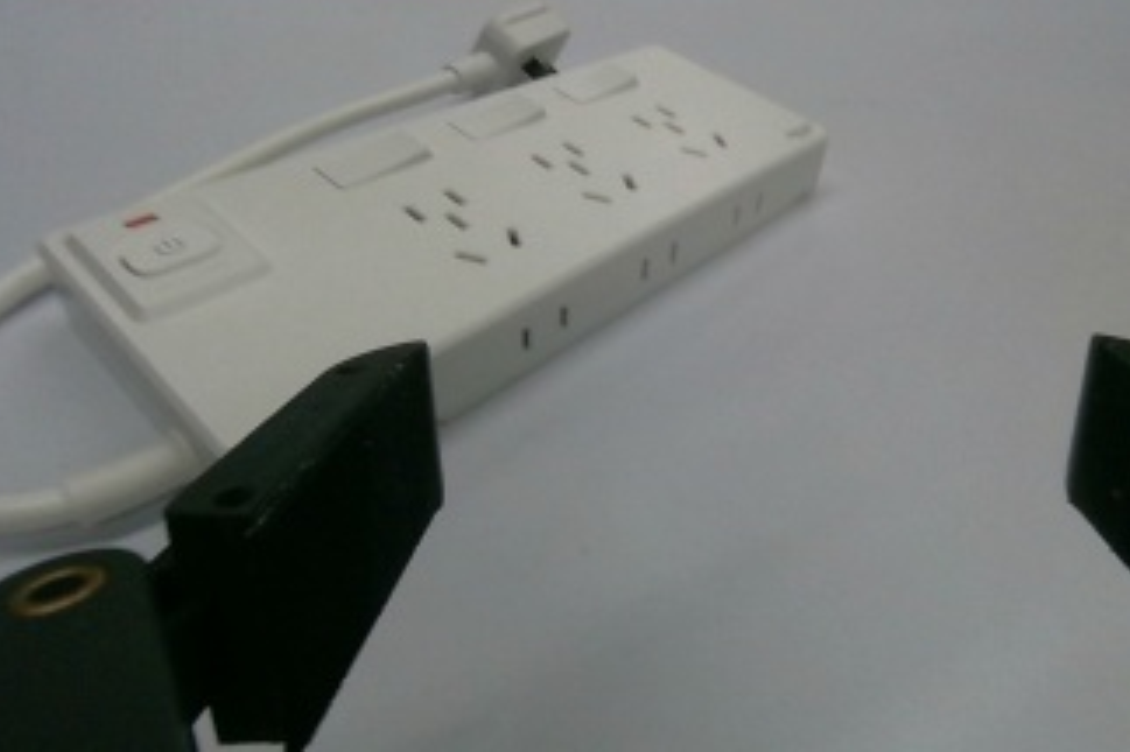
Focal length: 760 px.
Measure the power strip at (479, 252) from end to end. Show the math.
True size ≈ 21.2 cm
Endpoints: (120, 363), (822, 148)
Apparent size = √((822 - 120)² + (363 - 148)²) = 734 px
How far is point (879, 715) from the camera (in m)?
0.14
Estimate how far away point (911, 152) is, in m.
0.32
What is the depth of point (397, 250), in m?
0.19
